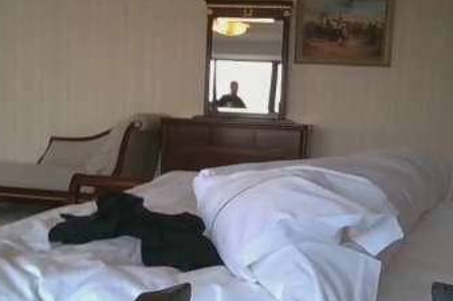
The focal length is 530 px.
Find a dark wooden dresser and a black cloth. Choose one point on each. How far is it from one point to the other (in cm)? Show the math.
Dark wooden dresser: at (199, 142), depth ≈ 409.7 cm
Black cloth: at (176, 242), depth ≈ 111.1 cm
Gap in the image plane ≈ 56.6 cm
Depth gap = 409.7 - 111.1 = 298.6 cm
Straight-line distance = √(gap in the image plane² + depth gap²) = √(56.6² + 298.6²) = 303.9 cm
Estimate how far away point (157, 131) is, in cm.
417.0
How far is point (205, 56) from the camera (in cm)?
447.5
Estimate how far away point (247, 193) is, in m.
1.04
